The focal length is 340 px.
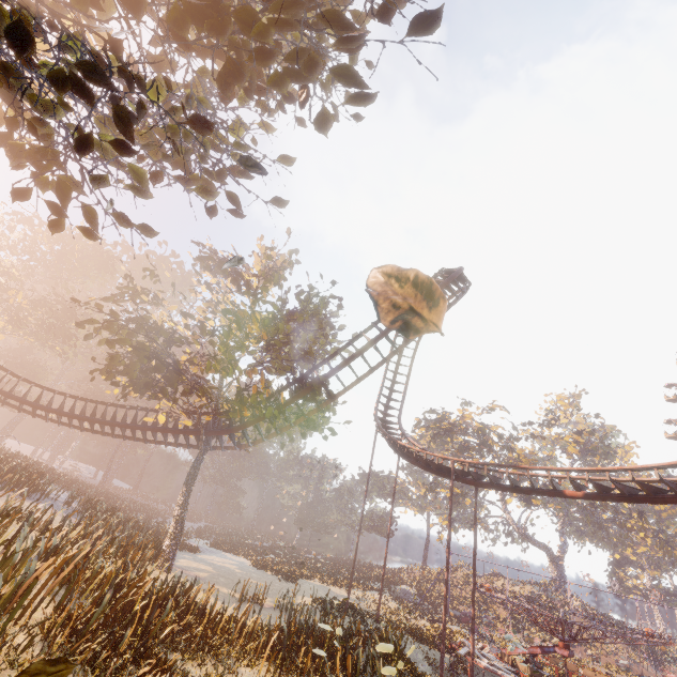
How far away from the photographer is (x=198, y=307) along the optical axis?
20601mm

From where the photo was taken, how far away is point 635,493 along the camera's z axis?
545 inches

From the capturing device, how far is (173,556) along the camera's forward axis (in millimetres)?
17890

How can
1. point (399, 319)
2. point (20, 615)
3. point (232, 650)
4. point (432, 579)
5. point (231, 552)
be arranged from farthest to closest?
point (432, 579) > point (231, 552) > point (232, 650) > point (20, 615) > point (399, 319)

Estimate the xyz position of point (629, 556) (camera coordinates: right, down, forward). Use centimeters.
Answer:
(5595, 4197, 6582)

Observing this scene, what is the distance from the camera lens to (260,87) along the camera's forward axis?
5607 millimetres

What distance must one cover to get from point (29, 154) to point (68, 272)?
45203mm

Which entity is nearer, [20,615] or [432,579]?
[20,615]

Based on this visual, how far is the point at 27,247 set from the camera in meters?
39.4

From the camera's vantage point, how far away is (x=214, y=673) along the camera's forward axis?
27.4ft

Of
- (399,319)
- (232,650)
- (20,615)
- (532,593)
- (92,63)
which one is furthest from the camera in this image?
(532,593)

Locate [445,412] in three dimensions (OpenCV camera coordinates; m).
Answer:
(15.58, 10.75, 49.82)

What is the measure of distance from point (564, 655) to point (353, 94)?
2874 cm

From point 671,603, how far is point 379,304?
309 feet

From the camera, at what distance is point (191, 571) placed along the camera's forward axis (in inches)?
834

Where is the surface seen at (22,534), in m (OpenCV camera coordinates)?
(-7.24, 4.49, 7.84)

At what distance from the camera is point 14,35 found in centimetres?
430

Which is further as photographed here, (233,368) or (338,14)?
(233,368)

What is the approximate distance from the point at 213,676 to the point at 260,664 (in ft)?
10.4

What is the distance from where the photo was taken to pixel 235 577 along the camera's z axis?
23384 mm

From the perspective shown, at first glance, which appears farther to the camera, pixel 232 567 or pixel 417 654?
pixel 232 567

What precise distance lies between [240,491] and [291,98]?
80084 mm

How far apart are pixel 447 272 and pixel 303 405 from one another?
12621 mm
